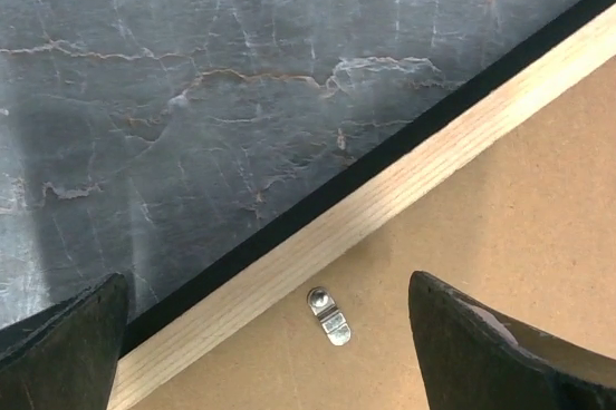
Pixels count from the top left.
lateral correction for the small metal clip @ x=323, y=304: right
